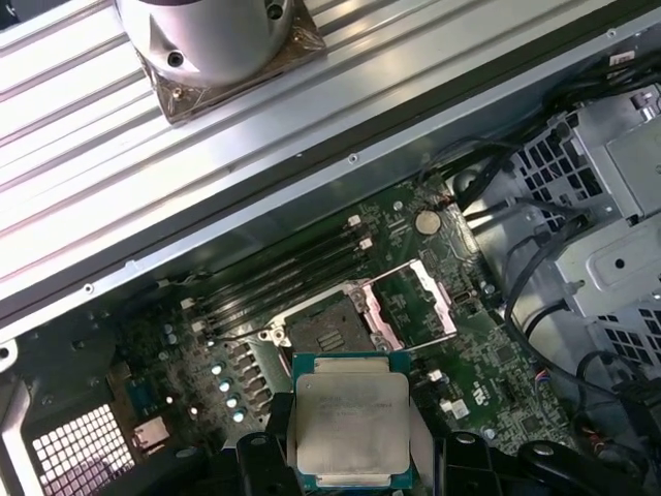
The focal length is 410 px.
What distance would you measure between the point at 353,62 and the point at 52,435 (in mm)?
364

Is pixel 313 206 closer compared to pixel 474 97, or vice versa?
pixel 474 97

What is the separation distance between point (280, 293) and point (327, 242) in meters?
0.057

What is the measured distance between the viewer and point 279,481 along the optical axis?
9.4cm

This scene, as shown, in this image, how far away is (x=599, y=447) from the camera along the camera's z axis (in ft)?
1.043

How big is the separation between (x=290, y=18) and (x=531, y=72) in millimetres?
243

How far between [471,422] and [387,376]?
0.698 ft

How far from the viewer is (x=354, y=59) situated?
37.5 cm

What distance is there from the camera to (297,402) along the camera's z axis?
0.505ft

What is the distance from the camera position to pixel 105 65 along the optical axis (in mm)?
381

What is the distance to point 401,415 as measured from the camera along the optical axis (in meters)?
0.153

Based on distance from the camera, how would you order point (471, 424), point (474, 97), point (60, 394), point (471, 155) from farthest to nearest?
point (471, 155) > point (471, 424) > point (60, 394) > point (474, 97)

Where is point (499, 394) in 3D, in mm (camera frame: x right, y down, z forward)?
(137, 113, 326)

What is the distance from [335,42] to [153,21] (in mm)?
157

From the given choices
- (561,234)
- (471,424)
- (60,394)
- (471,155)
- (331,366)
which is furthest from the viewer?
(471,155)

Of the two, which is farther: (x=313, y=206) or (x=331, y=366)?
(x=313, y=206)

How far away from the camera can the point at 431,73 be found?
1.216 ft

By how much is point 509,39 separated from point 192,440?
0.440 metres

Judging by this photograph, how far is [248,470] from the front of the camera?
9.8 cm

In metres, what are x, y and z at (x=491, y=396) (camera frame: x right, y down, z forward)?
(0.131, 0.115, 0.326)

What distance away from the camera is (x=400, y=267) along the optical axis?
333 millimetres

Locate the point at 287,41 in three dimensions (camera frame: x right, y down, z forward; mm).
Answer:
(-36, -189, 366)
